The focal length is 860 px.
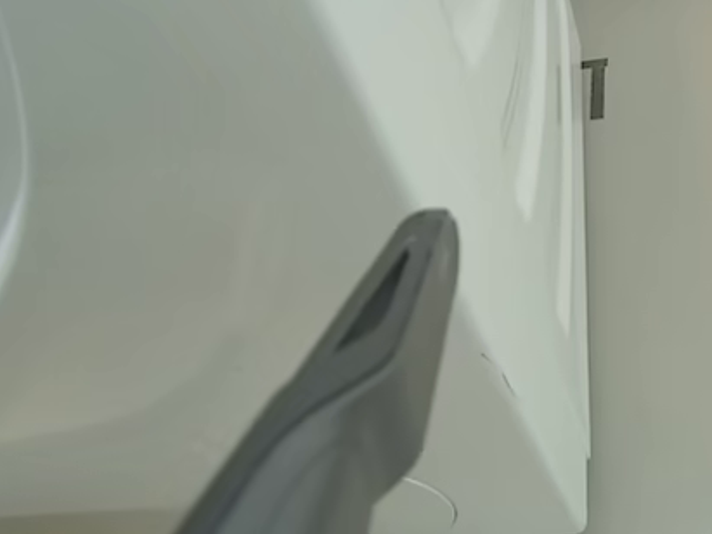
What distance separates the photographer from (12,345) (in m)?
0.322

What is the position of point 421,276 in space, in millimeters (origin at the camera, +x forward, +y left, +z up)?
(91, -7, -1)

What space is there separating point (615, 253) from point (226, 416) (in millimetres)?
292

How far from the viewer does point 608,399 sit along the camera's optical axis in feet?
1.558

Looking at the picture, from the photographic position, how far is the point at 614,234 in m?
0.548

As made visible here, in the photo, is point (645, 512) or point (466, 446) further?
point (645, 512)

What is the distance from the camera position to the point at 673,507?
16.64 inches

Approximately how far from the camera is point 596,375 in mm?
488

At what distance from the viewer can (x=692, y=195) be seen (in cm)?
54.5

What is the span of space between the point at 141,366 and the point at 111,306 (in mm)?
33

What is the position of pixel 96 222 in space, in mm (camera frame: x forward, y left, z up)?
(266, 71, 13)

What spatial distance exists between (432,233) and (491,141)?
235 millimetres

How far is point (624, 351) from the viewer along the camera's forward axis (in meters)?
0.489

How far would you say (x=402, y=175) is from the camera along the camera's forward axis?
0.776 feet

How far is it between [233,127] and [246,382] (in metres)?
0.121

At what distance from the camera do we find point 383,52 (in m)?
0.227

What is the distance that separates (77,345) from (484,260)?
0.136m

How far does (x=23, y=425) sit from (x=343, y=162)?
0.195 meters

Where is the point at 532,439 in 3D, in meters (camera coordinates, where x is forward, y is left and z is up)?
(0.344, -0.069, -0.069)

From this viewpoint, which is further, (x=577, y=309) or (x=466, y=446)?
(x=577, y=309)
